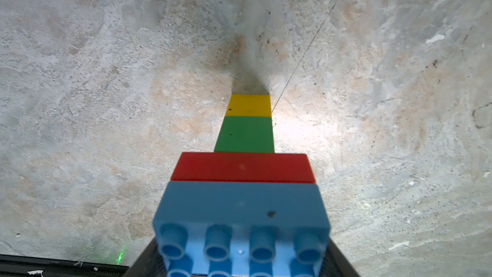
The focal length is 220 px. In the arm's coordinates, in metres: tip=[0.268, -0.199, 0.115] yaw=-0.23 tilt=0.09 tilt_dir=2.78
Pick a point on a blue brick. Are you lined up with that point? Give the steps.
Blue brick: at (242, 207)
Spot straight below the gripper: (241, 244)
Error right in the image ≈ 0.001 m
Error up in the image ≈ 0.024 m
Image right, in the arm's axes = (cos(yaw), sin(yaw)) = (cos(-0.23), sin(-0.23)) = (0.974, -0.228)
Image up, in the arm's axes = (-sin(yaw), cos(yaw)) = (0.228, 0.974)
Move = error right × image right + error up × image up = 0.001 × (0.974, -0.228) + 0.024 × (0.228, 0.974) = (0.006, 0.023) m
Target = tip + move = (0.268, -0.199) + (0.006, 0.023) = (0.274, -0.176) m
Length of the move = √(0.006² + 0.023²) = 0.024 m
Lined up (within 0.02 m)? 0.024 ≥ 0.02, so no
